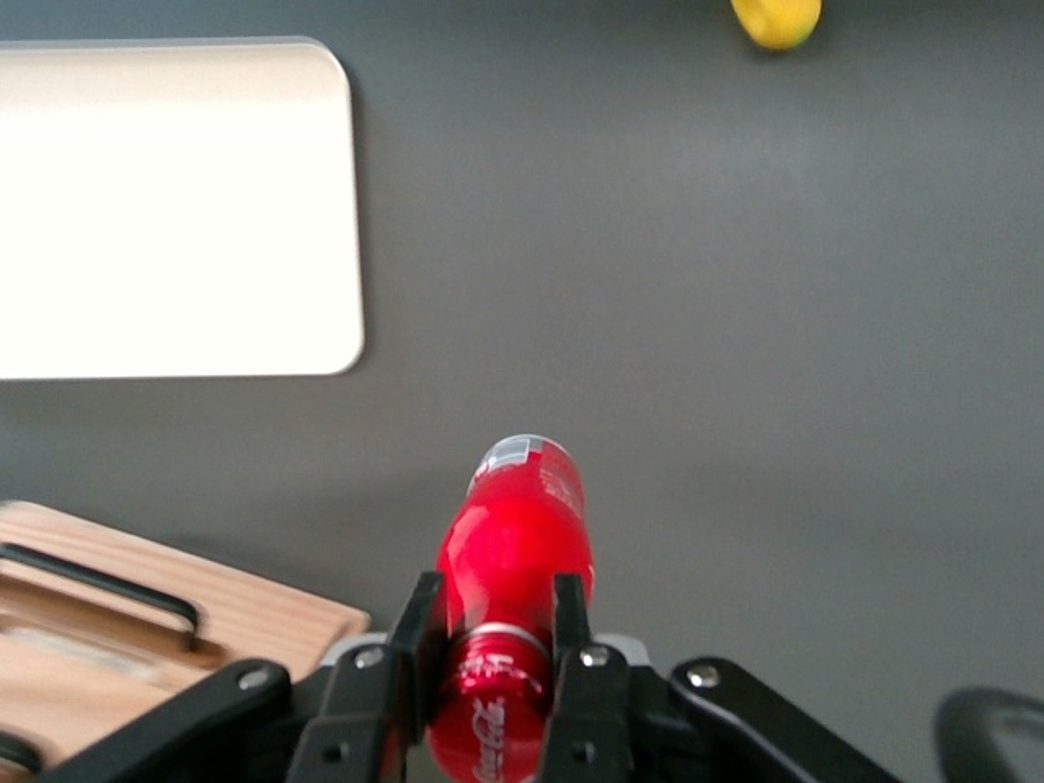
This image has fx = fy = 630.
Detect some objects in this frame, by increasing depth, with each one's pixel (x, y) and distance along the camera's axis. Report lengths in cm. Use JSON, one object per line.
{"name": "wooden box", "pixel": [79, 663], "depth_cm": 40.1}
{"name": "white tray", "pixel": [168, 207], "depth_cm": 52.1}

